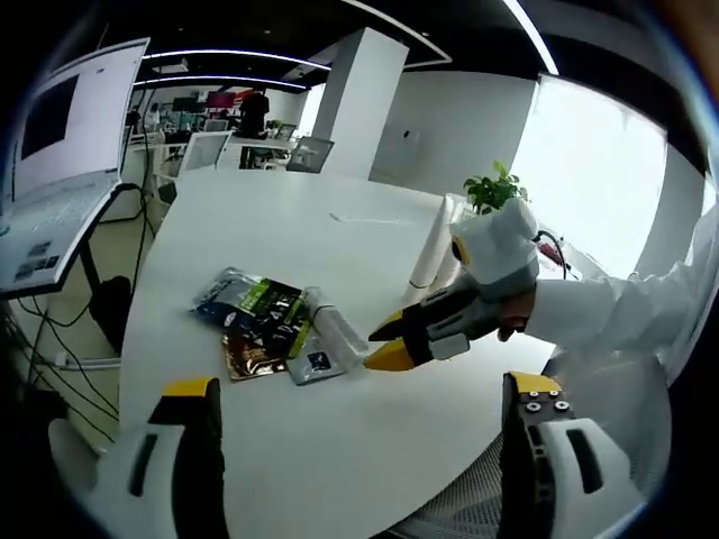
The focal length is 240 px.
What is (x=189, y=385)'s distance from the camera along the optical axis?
0.243ft

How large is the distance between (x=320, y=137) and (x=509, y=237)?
317.8 cm

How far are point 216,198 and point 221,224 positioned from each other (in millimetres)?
189

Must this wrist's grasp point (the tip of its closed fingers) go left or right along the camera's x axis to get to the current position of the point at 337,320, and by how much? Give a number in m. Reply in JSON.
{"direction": "left", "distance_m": 0.028}

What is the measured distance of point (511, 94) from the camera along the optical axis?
6.128ft

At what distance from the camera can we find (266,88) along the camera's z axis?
14.544 feet

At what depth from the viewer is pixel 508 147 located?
2111 mm

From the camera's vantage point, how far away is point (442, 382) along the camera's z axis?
25.9 cm

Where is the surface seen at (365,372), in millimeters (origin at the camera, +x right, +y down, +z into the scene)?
(2, 115, 250)

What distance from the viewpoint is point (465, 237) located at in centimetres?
18.2

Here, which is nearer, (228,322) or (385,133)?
(228,322)

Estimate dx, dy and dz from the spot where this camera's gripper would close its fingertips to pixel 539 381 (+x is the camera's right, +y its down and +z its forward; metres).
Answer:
(0.084, 0.001, -0.046)

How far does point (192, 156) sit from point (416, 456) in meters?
1.809

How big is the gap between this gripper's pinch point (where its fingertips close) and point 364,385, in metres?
0.132

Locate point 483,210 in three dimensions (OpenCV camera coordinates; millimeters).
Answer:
(607, -301, 1067)

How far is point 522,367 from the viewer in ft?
1.001

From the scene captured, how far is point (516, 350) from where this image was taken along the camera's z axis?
13.36 inches

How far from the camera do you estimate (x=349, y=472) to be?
148 mm

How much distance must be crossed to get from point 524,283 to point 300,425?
0.771 feet

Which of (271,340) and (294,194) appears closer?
(271,340)

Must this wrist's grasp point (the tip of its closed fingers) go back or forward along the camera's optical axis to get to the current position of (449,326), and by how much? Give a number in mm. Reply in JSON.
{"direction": "forward", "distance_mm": 63}

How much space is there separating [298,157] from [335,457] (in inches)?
96.87

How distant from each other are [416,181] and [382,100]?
50.89 inches

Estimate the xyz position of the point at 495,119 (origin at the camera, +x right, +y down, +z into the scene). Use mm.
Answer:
(1624, -1845, 2140)

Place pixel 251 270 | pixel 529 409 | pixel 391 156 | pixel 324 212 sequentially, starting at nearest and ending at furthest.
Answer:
pixel 529 409
pixel 251 270
pixel 324 212
pixel 391 156

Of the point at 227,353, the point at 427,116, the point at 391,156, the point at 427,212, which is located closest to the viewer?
the point at 227,353
